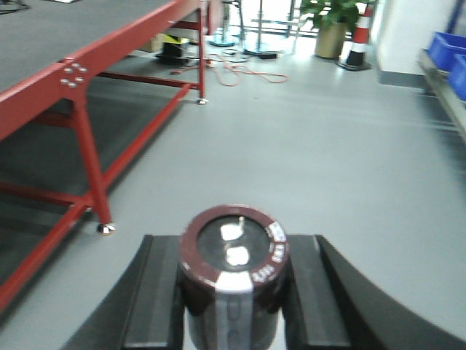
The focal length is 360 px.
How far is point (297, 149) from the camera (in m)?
2.15
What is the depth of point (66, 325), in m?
1.24
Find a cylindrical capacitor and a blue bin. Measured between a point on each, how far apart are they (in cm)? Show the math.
Cylindrical capacitor: at (234, 247), depth ≈ 10.3 cm
Blue bin: at (456, 78), depth ≈ 204.7 cm
Difference across the image ≈ 136.3 cm
Depth difference = 204.7 - 10.3 = 194.4 cm
Distance = √(difference across the image² + depth difference²) = √(136.3² + 194.4²) = 237.4 cm
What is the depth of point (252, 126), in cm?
235.6
